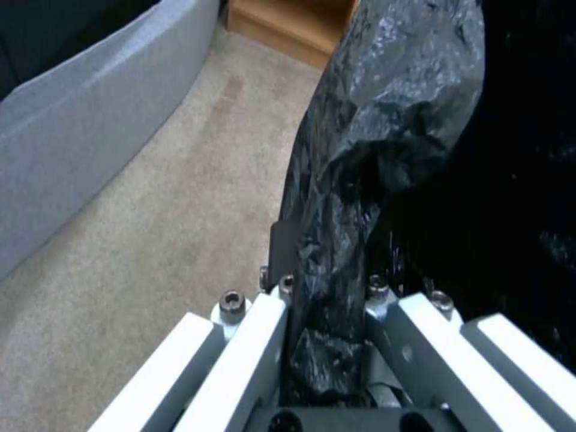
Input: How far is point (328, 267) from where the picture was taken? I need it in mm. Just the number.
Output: 90
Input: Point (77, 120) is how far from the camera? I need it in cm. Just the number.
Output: 46.1
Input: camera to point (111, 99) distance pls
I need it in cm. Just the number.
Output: 51.3
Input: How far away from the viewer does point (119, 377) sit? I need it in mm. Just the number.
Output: 421
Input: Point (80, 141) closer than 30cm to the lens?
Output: No
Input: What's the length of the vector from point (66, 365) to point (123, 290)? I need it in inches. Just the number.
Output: 4.1
